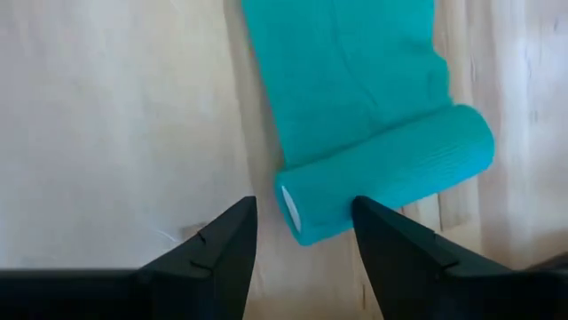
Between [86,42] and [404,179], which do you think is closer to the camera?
[86,42]

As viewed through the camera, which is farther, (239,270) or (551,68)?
(551,68)

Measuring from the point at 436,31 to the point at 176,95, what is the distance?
12.1 centimetres

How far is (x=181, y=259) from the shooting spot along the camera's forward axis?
0.193ft

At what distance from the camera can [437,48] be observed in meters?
0.136

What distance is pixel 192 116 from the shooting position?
10.4 cm

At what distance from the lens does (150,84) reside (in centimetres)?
9.9

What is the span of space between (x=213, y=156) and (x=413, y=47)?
0.323ft

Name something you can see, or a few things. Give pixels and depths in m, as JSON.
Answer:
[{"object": "roll", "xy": [390, 173], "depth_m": 0.112}]

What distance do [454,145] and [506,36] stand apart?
8.0 cm

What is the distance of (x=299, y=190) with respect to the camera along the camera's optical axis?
0.106m

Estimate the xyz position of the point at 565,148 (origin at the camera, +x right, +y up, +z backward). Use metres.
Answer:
(0.166, 0.006, -0.167)

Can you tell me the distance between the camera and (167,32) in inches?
3.87

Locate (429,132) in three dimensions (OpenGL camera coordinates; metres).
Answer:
(0.061, 0.010, -0.118)

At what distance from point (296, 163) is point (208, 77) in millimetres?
47

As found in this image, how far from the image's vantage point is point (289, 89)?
0.373 ft

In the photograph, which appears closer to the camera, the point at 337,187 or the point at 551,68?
the point at 337,187

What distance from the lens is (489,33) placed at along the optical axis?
0.471 ft
